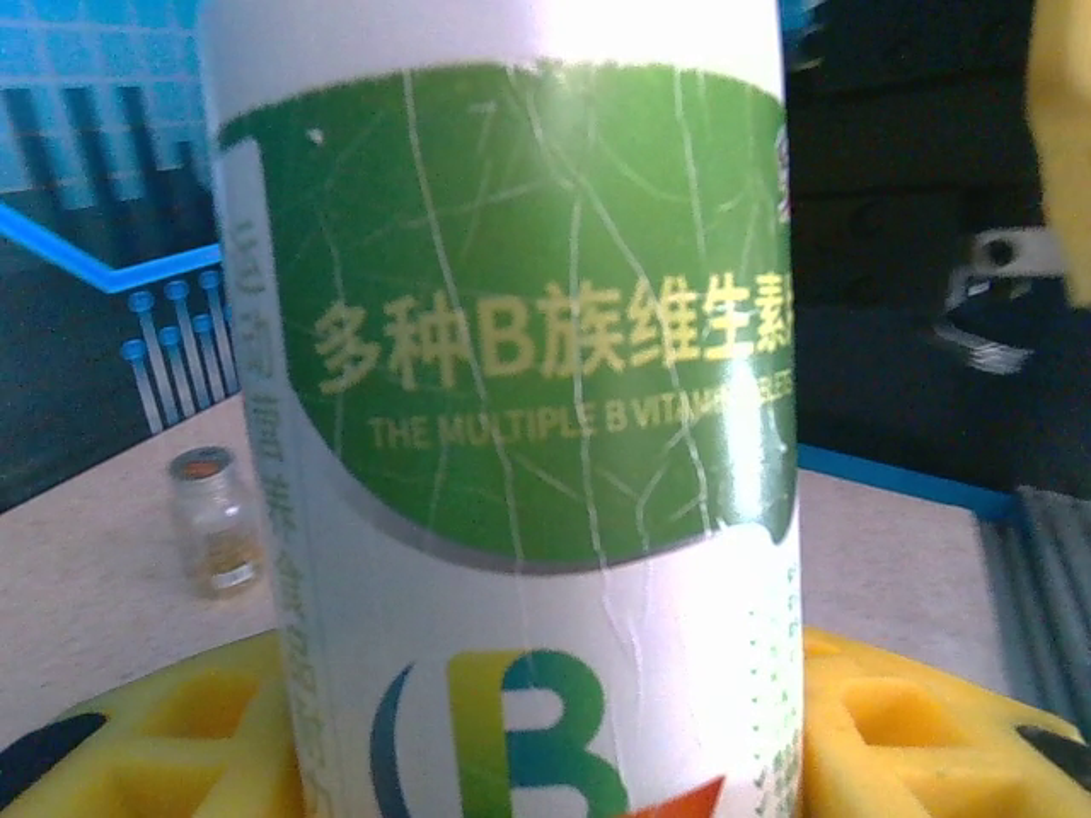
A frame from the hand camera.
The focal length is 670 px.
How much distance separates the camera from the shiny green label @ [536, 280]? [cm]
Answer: Estimated at 4.2 centimetres.
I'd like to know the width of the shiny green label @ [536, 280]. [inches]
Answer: 1.5 inches
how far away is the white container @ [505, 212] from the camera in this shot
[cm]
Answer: The camera is 4.1 centimetres from the white container @ [505, 212].
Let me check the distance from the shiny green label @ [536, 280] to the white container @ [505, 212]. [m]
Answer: About 0.005 metres.
